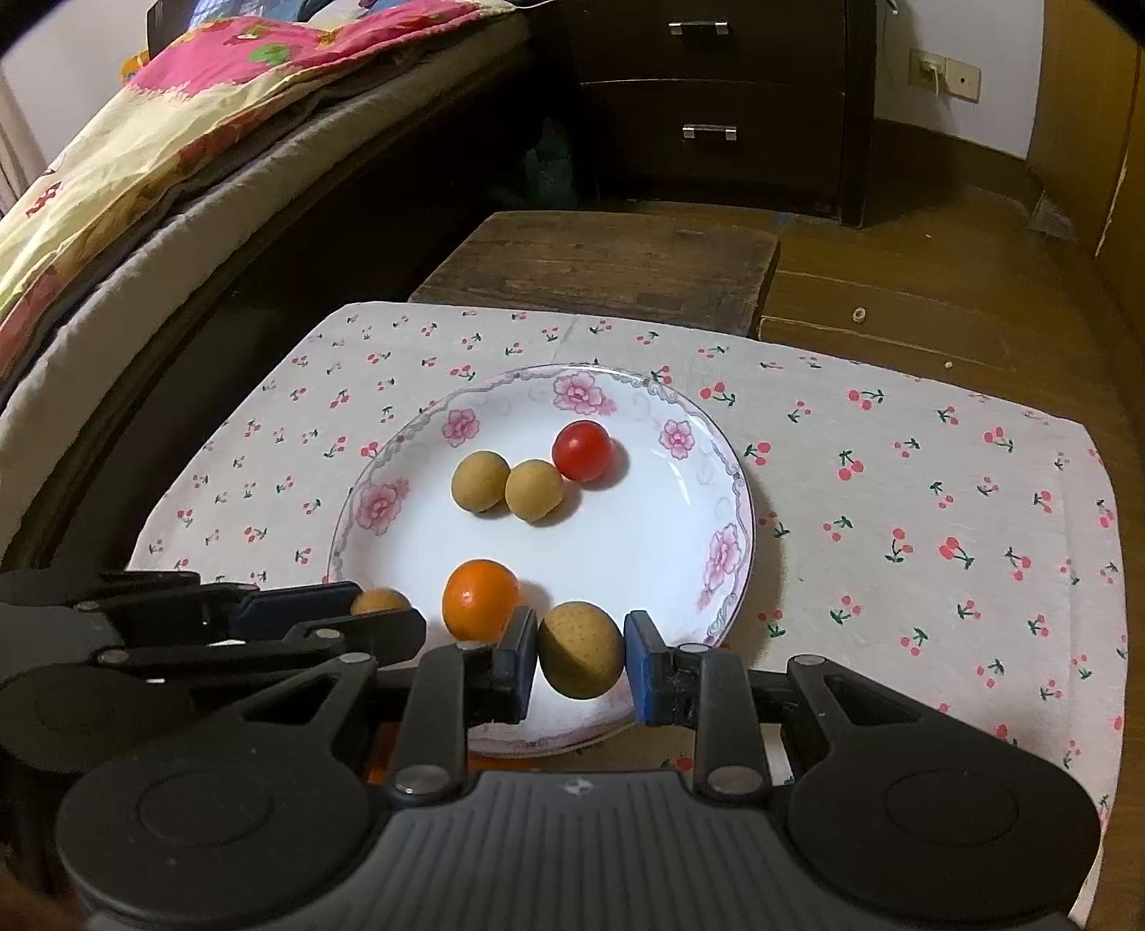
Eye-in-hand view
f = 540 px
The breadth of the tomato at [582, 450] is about 28mm.
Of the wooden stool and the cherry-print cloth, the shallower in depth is the cherry-print cloth.
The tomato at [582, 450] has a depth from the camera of 241mm.
